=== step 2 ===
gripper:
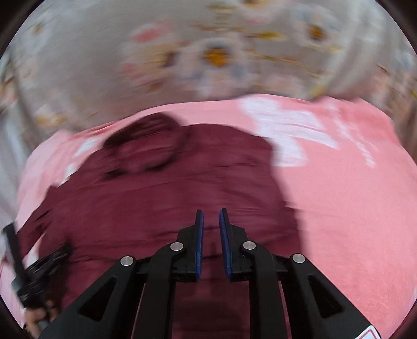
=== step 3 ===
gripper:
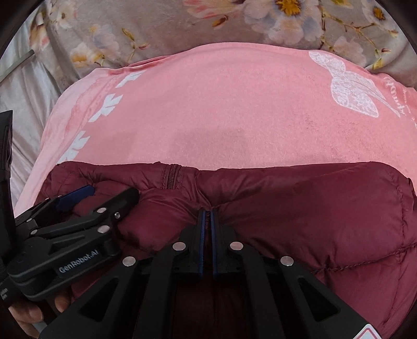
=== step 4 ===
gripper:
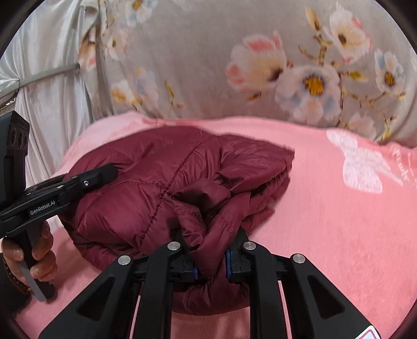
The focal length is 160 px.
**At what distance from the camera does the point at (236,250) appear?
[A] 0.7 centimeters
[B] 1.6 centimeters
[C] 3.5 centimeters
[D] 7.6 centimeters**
D

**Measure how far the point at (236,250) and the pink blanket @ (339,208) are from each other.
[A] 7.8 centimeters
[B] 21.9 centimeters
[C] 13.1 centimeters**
B

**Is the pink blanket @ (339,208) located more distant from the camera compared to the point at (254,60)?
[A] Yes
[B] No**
B

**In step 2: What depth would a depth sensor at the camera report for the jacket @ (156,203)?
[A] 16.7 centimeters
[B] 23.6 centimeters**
B

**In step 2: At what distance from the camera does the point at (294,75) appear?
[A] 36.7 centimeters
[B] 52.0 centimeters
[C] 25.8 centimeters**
A

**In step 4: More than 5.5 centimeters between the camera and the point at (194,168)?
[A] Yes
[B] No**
A

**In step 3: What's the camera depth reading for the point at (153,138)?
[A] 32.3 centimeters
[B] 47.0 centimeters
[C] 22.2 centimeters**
C

